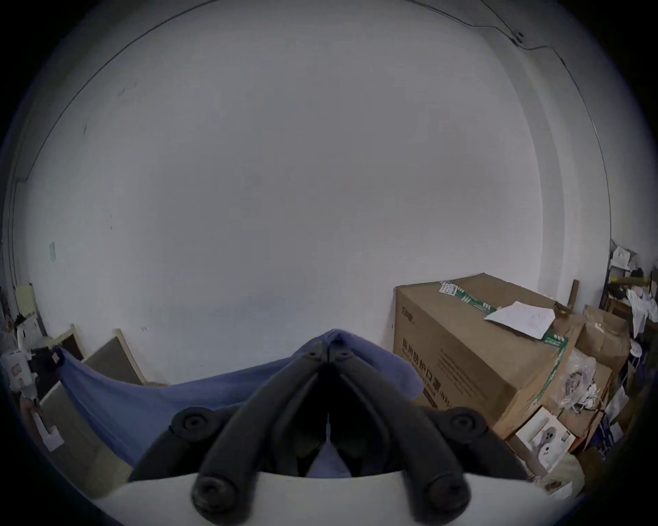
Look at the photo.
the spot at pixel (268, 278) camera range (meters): 0.698
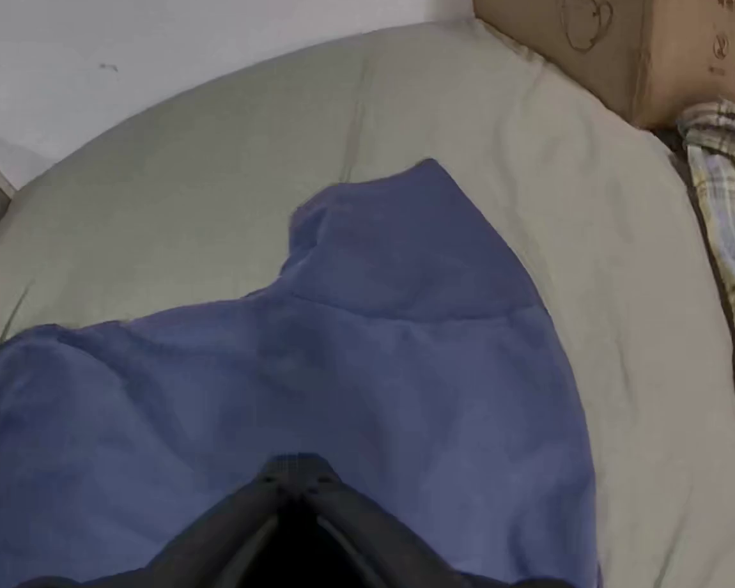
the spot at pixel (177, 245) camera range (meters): 0.357
